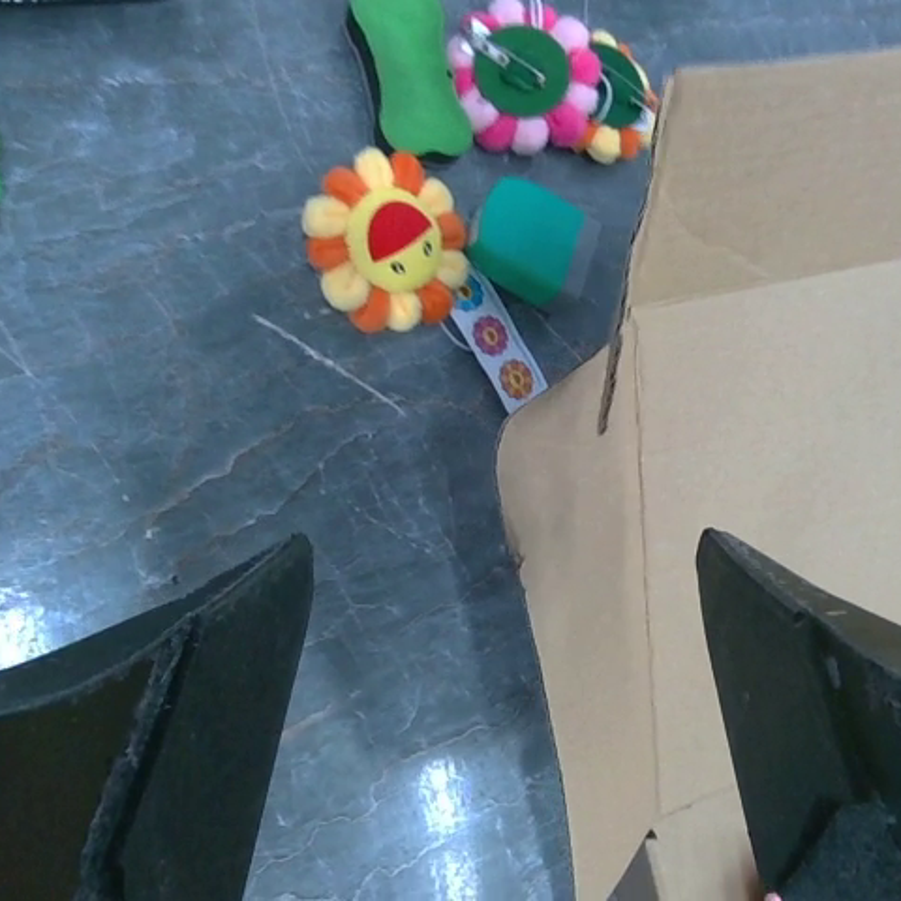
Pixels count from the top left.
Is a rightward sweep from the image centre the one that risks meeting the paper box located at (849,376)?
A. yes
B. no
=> A.
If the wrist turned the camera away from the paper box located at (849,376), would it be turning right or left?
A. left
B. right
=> A.
